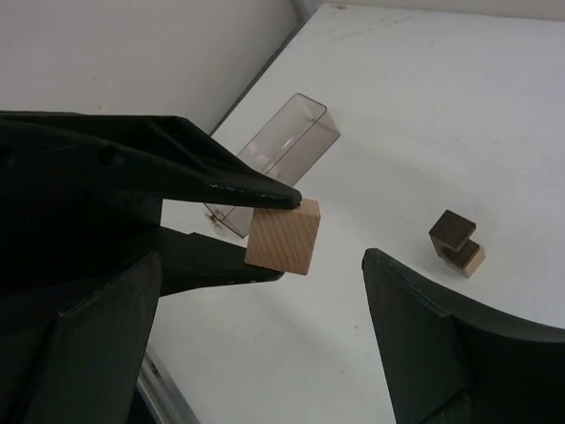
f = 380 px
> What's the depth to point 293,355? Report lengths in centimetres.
45.3
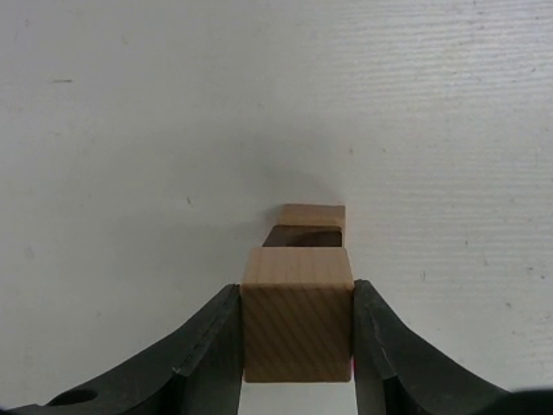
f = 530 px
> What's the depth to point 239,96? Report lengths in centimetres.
25.0
